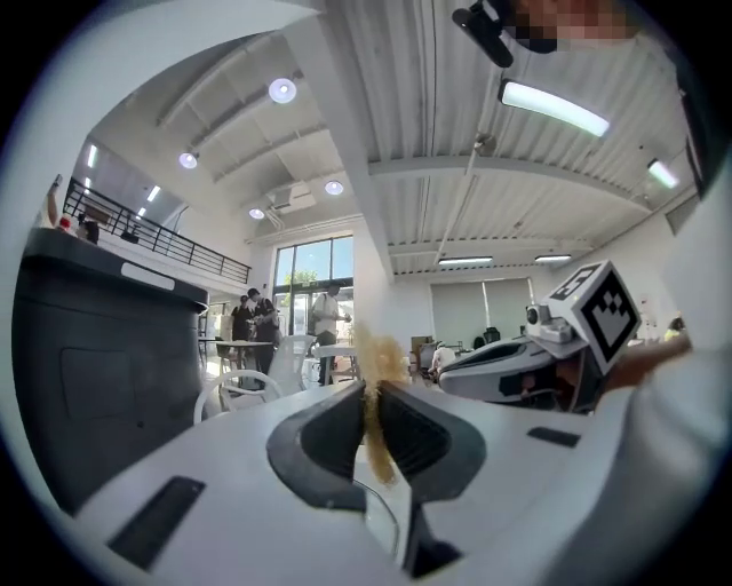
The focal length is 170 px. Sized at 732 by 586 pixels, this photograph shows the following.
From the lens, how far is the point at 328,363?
204.4 centimetres

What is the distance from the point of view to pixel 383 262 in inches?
149.17

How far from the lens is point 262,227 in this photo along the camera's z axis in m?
6.009

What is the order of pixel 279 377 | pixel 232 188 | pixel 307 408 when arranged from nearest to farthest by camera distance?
pixel 307 408 < pixel 279 377 < pixel 232 188

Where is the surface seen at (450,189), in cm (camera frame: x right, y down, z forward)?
(108.1, -135.7, 193.4)

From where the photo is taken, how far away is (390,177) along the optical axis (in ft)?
5.192

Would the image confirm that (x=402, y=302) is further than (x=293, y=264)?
No

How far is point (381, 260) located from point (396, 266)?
99.3 cm

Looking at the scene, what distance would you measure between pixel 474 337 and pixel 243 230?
8.777 meters

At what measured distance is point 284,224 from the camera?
572.2 centimetres

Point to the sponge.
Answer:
(374, 349)

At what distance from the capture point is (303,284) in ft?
18.915

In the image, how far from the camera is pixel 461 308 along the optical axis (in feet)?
15.460

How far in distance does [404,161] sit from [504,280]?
5093 mm

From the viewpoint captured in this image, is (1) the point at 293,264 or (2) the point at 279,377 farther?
(1) the point at 293,264

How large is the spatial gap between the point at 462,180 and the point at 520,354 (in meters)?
2.336

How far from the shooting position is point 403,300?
192.72 inches

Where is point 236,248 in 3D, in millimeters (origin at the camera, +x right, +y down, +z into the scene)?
(-4917, -1597, 5326)
